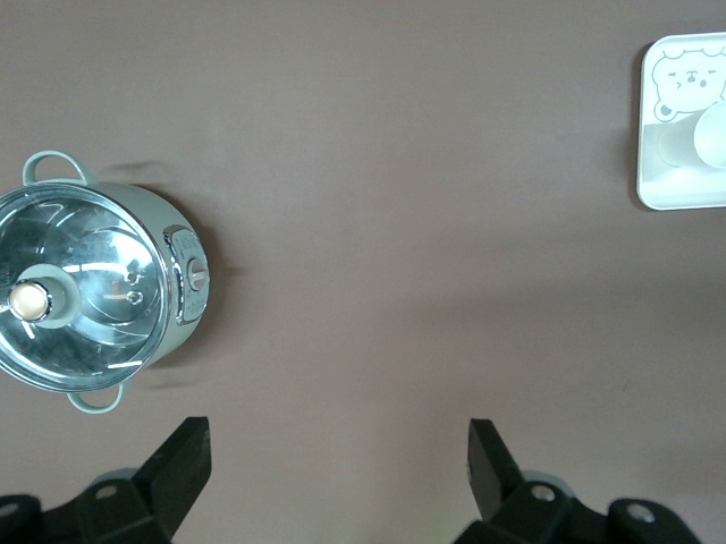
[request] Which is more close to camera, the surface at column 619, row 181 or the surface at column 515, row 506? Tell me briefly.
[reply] The surface at column 515, row 506, I think.
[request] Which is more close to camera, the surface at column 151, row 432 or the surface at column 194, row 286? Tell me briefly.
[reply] The surface at column 194, row 286, I think.
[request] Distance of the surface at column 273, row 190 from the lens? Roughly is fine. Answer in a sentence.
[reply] Its depth is about 0.61 m.
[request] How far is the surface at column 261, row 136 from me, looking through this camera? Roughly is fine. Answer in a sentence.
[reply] It's 0.59 m away.
